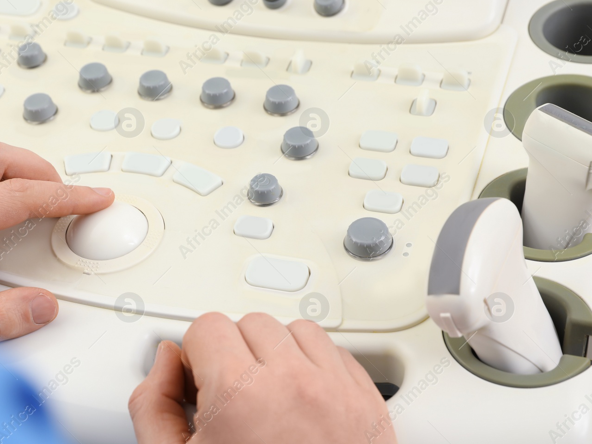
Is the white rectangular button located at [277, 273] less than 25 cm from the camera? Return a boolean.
False
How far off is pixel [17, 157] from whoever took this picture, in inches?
Depth: 25.4 in.
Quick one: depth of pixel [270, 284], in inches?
Depth: 23.6 in.
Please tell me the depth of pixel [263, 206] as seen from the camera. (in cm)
Roughly 64.5 cm.
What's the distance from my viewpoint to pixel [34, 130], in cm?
Depth: 71.5 cm.
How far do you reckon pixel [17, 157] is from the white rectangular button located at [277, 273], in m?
Approximately 0.174 m.
